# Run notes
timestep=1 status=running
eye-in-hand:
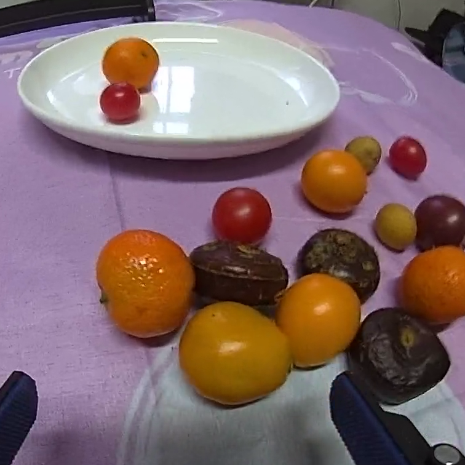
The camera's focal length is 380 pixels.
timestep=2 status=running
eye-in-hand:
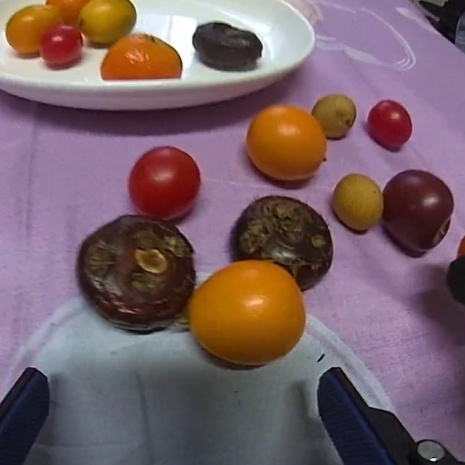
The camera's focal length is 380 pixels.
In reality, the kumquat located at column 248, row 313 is 3.8 cm wide.
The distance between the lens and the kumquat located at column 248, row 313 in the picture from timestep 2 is 11.4 cm.
